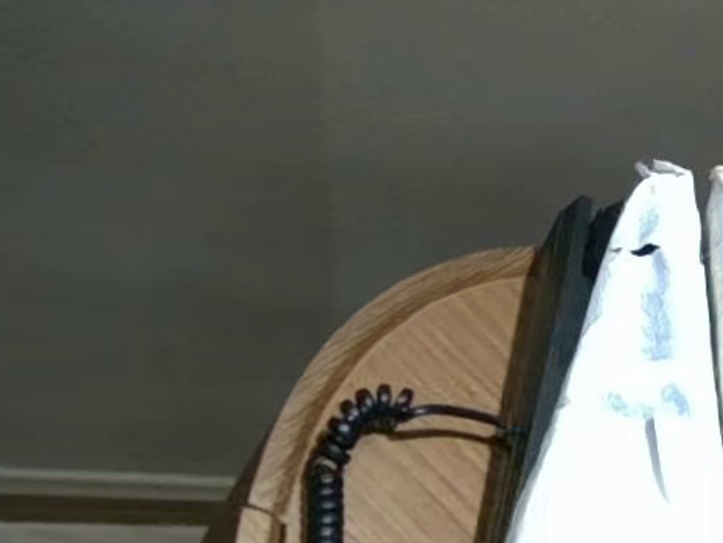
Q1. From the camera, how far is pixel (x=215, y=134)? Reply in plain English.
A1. The distance between the lens and pixel (x=215, y=134) is 57.5 centimetres.

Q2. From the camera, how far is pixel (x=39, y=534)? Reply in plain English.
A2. The distance between the lens and pixel (x=39, y=534) is 93.2 centimetres.

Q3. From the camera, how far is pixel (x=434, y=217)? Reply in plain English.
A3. The distance between the lens and pixel (x=434, y=217) is 65.0 centimetres.

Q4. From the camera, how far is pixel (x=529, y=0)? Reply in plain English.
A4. The distance between the lens and pixel (x=529, y=0) is 50.9 centimetres.

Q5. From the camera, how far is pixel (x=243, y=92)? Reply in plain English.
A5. The distance between the lens and pixel (x=243, y=92) is 55.0 centimetres.

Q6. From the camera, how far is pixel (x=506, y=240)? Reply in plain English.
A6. The distance between the lens and pixel (x=506, y=240) is 67.6 centimetres.

